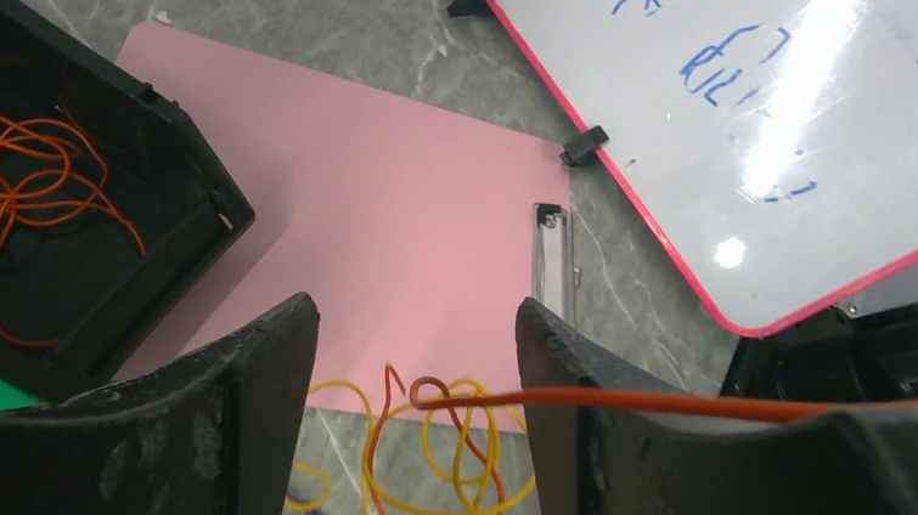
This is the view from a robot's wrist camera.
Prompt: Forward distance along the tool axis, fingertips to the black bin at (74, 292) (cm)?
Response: Still 6 cm.

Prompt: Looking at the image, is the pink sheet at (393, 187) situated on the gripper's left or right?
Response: Left!

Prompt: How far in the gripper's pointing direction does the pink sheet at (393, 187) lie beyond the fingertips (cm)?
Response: The pink sheet at (393, 187) is 17 cm ahead.

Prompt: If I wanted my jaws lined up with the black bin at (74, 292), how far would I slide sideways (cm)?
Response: Maybe 17 cm left.

